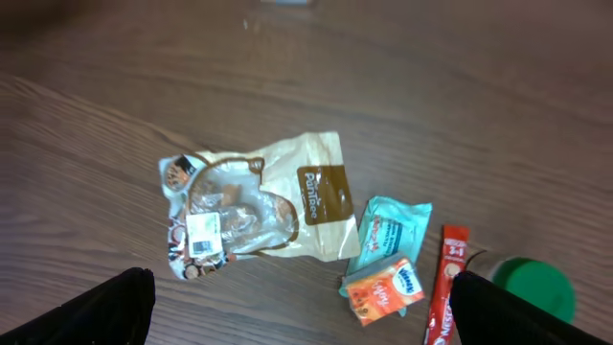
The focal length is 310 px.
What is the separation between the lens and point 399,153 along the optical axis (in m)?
0.393

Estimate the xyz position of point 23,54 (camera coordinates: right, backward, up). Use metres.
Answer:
(-0.393, -0.432, 0.164)

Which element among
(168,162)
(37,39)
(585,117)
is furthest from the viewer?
(37,39)

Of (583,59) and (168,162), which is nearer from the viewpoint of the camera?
(168,162)

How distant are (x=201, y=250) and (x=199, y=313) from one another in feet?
0.275

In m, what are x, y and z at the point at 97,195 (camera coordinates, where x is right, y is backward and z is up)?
(-0.267, -0.399, -0.032)

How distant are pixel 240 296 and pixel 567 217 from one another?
0.409m

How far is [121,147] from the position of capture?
0.407 metres

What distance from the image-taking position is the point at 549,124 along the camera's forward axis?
392 mm

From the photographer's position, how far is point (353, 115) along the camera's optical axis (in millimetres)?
402

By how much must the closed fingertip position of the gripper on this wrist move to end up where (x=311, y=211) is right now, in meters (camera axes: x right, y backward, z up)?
(0.009, -0.267, -0.012)

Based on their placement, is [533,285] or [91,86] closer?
[533,285]

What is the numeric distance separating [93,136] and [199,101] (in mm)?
150

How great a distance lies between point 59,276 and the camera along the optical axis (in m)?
0.386

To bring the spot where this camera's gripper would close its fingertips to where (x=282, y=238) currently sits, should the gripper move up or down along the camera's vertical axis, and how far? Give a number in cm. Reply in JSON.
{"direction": "down", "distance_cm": 4.4}

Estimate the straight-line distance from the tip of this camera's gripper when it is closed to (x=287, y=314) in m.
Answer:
0.308

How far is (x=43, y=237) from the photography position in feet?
1.293

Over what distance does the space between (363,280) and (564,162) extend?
0.297 m

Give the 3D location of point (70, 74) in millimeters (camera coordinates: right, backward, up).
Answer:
(-323, -425, 134)

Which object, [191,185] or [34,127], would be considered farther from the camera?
[34,127]

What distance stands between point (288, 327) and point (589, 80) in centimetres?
49.3

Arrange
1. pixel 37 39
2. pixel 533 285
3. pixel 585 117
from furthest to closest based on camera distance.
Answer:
pixel 37 39 → pixel 585 117 → pixel 533 285

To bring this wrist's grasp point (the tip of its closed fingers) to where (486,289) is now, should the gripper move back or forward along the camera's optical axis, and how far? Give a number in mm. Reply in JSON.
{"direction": "back", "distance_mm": 17}

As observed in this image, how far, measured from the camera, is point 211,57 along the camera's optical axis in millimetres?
421

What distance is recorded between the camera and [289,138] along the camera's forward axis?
401 millimetres

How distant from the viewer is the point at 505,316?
6.9 cm

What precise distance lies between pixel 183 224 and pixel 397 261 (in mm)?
245
